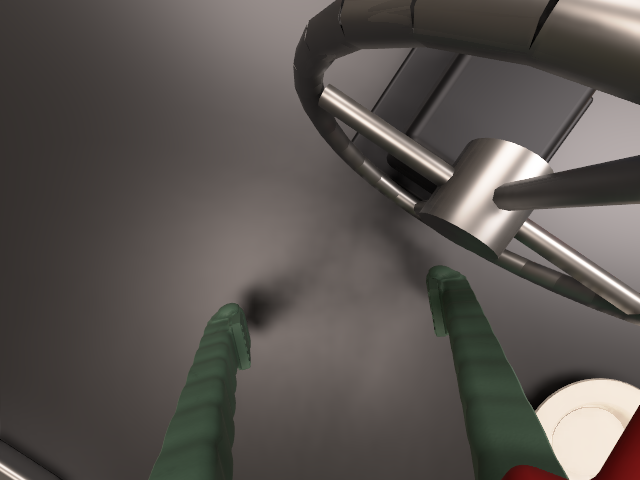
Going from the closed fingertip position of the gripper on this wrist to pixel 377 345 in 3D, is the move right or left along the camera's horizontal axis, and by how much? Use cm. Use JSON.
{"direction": "right", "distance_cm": 3.7}

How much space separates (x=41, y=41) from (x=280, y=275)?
282 millimetres

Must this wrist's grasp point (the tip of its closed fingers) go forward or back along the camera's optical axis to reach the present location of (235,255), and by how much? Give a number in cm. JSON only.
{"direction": "forward", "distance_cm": 2.2}

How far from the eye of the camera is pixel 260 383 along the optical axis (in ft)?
0.839

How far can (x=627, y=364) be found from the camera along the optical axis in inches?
9.61

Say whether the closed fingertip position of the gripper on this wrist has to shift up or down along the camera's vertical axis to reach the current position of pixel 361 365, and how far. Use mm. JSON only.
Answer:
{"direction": "down", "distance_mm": 56}

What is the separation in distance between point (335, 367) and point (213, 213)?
172mm

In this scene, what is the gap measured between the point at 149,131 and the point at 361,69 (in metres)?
0.186

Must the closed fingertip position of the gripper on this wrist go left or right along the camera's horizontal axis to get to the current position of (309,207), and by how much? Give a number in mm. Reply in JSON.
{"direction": "left", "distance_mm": 22}

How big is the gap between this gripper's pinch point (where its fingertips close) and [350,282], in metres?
0.030

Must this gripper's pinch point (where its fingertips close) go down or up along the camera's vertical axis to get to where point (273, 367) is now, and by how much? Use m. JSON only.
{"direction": "down", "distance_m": 0.059}

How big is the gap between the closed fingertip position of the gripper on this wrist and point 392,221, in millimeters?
87

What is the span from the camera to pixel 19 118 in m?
0.246

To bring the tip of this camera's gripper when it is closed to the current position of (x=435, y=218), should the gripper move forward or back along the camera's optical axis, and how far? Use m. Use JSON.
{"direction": "back", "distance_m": 0.110}

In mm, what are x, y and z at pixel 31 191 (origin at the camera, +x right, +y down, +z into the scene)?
(-253, -43, 250)

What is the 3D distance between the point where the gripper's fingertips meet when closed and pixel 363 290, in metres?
0.034

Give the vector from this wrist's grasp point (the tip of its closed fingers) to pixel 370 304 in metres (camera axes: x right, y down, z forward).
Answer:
(0.031, 0.001, 0.021)

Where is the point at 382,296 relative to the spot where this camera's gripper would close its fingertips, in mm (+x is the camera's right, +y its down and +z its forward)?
(41, -6, 20)

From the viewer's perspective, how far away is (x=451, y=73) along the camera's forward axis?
0.551 ft

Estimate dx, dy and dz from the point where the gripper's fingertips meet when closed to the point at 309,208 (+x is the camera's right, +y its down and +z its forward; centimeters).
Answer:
(-2.2, -8.1, 1.7)
